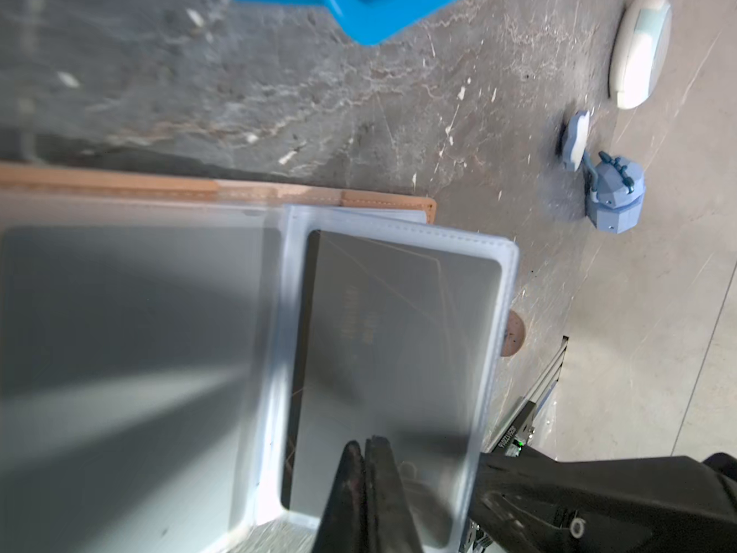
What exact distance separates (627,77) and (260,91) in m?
0.457

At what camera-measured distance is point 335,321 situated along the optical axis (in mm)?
105

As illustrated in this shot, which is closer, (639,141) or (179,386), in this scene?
(179,386)

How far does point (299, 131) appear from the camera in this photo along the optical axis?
0.334ft

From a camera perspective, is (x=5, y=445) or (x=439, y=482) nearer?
(x=5, y=445)

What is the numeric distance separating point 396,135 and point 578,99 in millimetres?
281

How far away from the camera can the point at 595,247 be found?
1.980ft

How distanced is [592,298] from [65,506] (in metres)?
0.706

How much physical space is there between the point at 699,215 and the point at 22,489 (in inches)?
28.17

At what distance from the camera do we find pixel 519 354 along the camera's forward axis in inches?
15.45

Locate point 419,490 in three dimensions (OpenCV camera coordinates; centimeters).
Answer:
(1.4, 5.5, 10.7)

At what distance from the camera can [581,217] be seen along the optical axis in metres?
0.480

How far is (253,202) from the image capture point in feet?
0.299

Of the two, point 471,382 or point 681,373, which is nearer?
point 471,382

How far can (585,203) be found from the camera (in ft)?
1.567

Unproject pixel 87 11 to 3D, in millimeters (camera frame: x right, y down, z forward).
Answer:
(-48, -43, 61)

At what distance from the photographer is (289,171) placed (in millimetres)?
103
